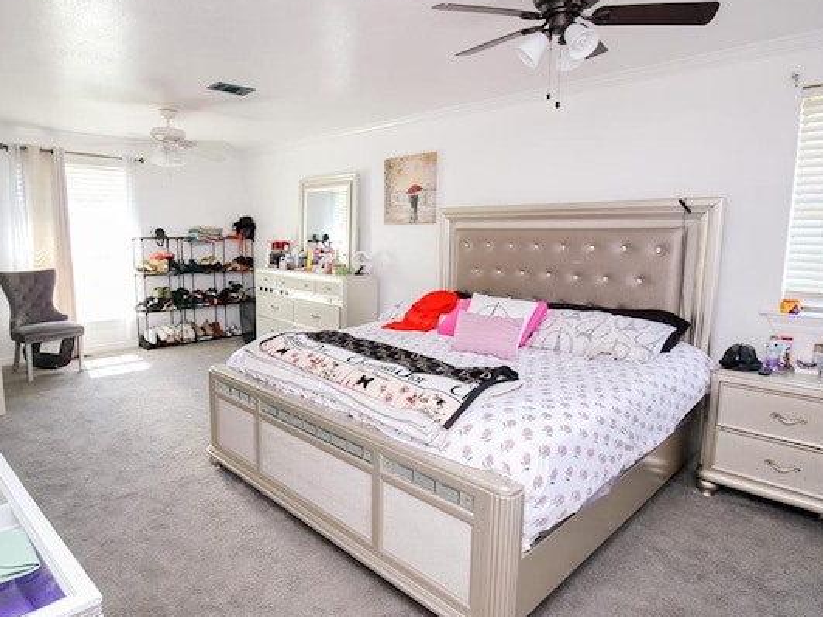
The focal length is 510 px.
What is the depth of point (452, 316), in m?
3.48
